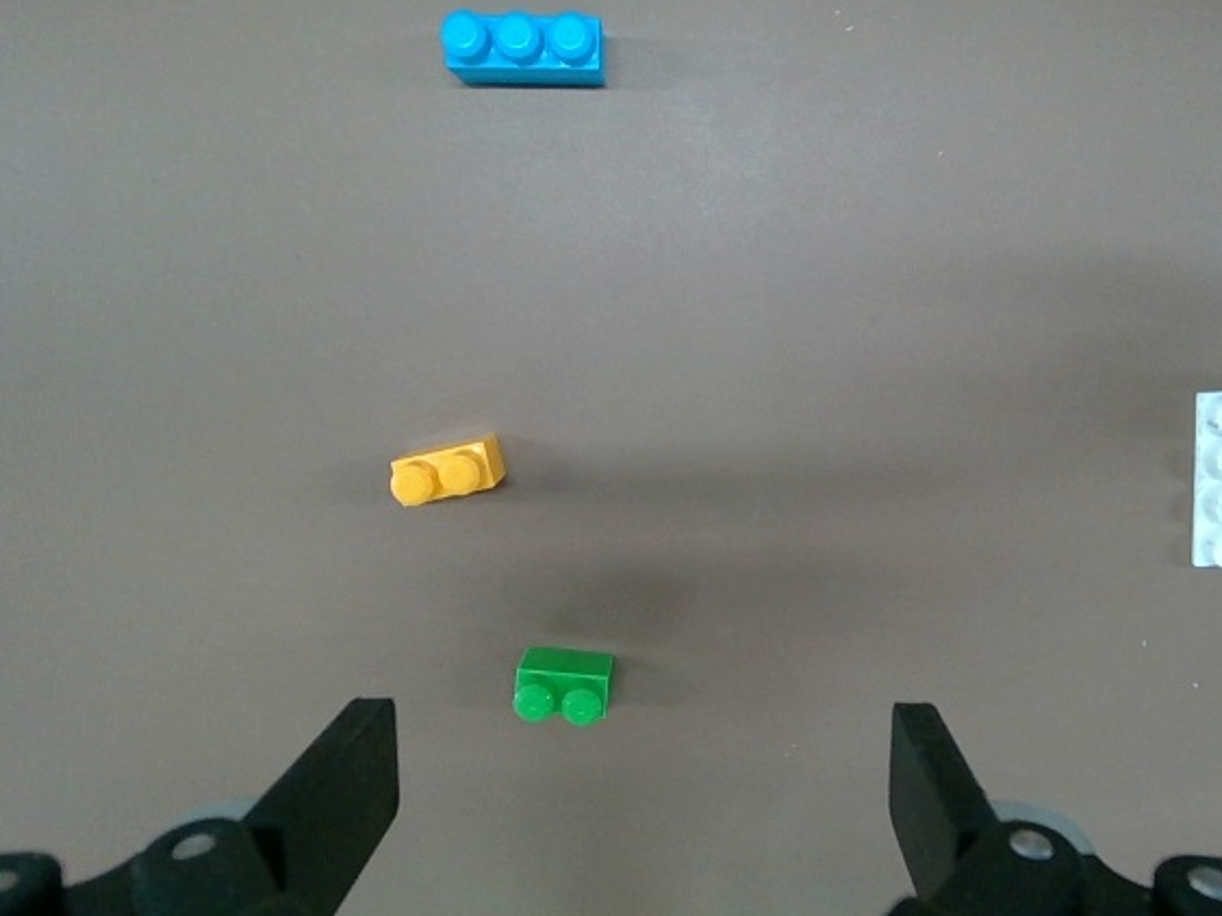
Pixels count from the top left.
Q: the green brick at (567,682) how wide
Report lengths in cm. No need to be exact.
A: My estimate is 6 cm.
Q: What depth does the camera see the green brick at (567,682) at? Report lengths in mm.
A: The green brick at (567,682) sits about 565 mm away.
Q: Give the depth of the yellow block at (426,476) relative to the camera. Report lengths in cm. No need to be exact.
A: Roughly 53 cm.
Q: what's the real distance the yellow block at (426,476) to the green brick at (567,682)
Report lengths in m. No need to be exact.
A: It comes to 0.17 m.
